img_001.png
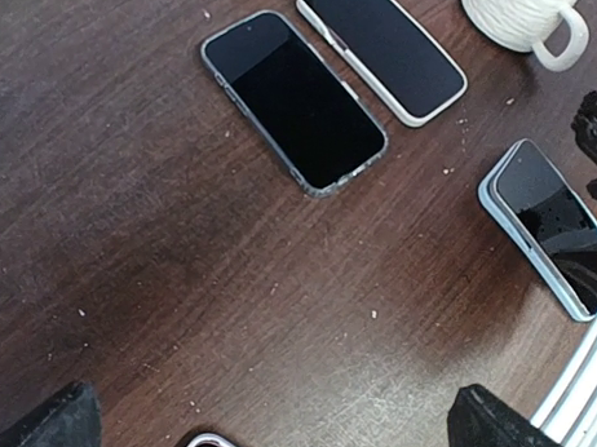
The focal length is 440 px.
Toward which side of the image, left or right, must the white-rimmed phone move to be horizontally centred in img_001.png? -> left
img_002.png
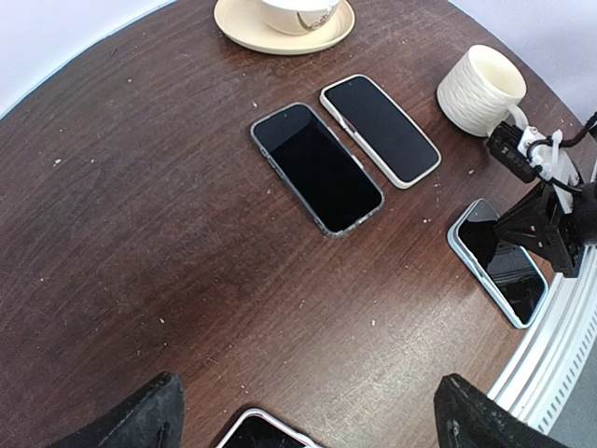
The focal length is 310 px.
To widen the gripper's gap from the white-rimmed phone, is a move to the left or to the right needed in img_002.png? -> left
